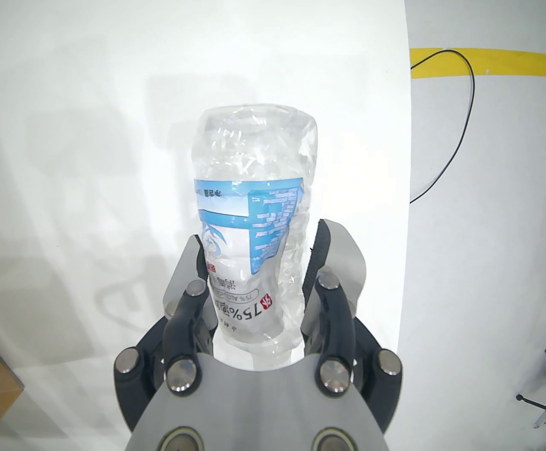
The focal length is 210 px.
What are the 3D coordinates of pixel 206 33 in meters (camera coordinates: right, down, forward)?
(-0.037, -0.117, 0.117)

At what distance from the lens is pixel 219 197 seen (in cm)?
8.7

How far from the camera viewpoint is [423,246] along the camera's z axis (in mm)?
919

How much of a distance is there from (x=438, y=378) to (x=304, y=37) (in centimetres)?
191.7

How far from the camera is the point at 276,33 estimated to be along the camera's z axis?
121 mm

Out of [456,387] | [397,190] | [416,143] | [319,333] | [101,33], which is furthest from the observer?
[456,387]

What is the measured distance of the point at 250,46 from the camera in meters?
0.12

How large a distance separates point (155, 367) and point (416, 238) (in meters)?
1.09

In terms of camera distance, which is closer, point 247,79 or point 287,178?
point 287,178

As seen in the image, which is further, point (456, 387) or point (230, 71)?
point (456, 387)

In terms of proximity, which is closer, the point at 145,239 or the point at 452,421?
the point at 145,239

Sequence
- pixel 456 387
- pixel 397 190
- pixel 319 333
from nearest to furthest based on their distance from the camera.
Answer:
pixel 319 333
pixel 397 190
pixel 456 387

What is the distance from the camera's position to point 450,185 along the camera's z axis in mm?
852

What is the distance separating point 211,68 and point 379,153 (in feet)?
0.43

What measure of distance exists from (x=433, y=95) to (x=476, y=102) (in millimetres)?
227

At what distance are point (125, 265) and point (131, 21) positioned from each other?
16.3 cm

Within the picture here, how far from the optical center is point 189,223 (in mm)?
152

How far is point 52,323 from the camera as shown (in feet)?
0.54

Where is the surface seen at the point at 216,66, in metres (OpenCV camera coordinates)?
(-0.032, -0.099, 0.123)

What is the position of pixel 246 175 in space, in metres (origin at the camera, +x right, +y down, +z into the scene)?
(-0.009, -0.020, 0.083)

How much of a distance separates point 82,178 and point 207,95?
0.10 m

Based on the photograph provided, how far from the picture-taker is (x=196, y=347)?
0.219ft

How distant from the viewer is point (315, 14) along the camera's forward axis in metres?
0.12
